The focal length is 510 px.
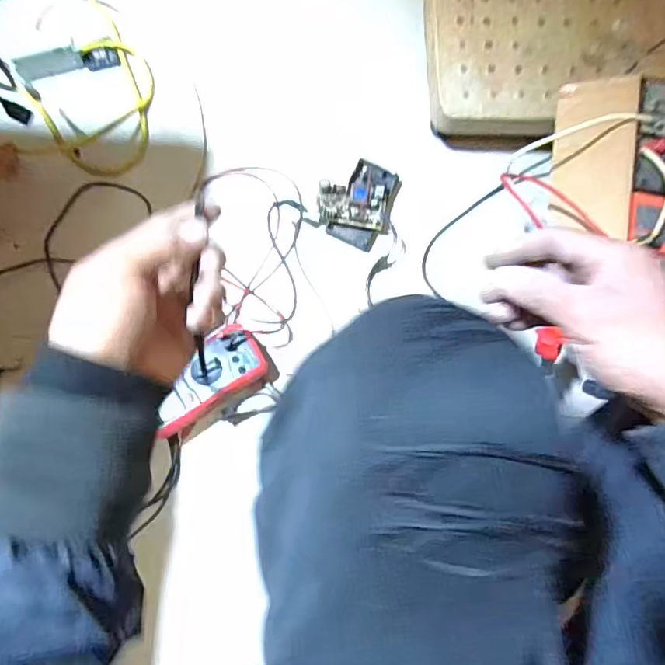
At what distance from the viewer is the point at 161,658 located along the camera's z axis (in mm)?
694

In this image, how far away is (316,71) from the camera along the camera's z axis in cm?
82.0

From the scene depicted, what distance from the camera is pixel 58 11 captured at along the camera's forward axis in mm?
817

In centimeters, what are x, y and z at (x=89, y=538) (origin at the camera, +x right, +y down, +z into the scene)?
(-11.8, 10.0, 24.9)

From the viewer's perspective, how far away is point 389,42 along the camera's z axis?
813 millimetres

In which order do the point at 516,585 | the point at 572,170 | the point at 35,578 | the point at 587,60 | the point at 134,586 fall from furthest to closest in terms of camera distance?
the point at 587,60, the point at 572,170, the point at 134,586, the point at 35,578, the point at 516,585

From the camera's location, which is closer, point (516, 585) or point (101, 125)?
point (516, 585)

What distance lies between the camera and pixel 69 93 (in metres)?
0.809

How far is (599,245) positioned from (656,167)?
0.426 metres

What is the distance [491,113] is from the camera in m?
0.747

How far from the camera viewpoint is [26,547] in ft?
0.758

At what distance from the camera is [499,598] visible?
0.196 metres

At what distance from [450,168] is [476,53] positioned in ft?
0.536

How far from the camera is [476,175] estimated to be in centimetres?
77.7

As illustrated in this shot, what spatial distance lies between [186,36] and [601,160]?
654 mm

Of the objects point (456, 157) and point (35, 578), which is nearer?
point (35, 578)

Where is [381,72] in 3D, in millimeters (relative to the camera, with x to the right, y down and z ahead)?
(77, -408, 803)

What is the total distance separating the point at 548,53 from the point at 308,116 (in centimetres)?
37.0

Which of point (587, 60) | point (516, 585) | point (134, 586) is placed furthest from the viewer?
point (587, 60)

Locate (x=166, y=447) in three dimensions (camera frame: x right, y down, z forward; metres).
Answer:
(-0.241, 0.167, 0.742)

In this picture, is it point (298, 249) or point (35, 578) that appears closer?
point (35, 578)

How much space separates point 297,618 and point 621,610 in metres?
0.261

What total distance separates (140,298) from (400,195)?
60.4 centimetres
